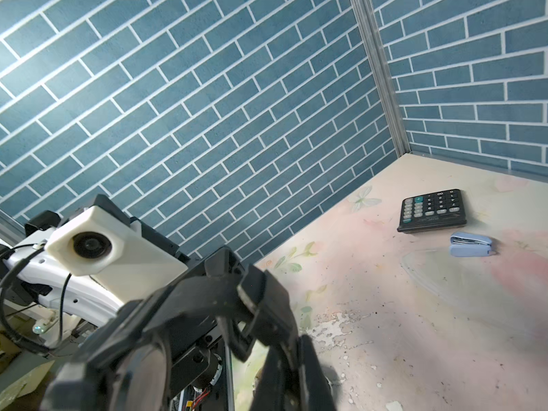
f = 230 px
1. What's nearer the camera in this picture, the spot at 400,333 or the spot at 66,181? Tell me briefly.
That's the spot at 400,333.
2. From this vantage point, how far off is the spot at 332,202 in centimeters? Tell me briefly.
Roughly 79.3 centimetres.
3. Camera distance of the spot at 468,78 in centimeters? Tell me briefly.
I'd estimate 47.3 centimetres.
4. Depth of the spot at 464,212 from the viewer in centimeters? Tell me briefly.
That's 42.5 centimetres.
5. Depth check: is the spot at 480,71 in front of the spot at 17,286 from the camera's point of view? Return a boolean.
false
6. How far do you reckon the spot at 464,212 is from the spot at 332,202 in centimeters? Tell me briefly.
That's roughly 40.3 centimetres.
